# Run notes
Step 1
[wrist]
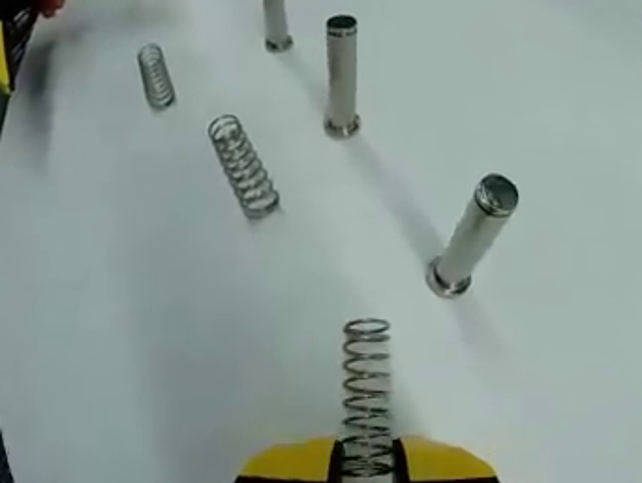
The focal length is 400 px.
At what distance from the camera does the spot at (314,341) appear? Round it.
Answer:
14 cm.
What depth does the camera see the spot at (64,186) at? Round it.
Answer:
18 cm.
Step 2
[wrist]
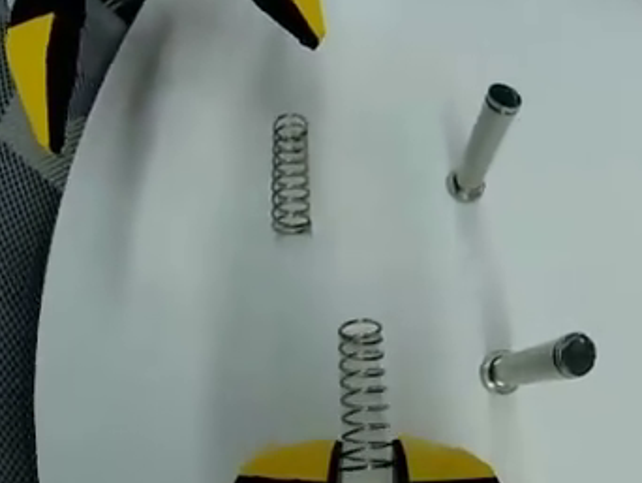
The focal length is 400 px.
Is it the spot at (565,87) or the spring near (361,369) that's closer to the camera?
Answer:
The spring near (361,369).
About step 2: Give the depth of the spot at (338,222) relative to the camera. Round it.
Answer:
16 cm.
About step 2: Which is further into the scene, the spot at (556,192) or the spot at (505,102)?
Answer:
The spot at (556,192).
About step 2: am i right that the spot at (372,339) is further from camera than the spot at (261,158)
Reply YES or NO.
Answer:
NO.
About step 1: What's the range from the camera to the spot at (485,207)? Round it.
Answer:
10 cm.
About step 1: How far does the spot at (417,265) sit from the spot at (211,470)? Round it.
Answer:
11 cm.
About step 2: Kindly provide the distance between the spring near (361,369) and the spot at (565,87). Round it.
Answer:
19 cm.
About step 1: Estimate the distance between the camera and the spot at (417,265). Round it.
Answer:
15 cm.
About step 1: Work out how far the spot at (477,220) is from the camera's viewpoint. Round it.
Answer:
10 cm.
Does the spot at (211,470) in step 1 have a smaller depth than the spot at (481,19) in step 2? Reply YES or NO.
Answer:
YES.
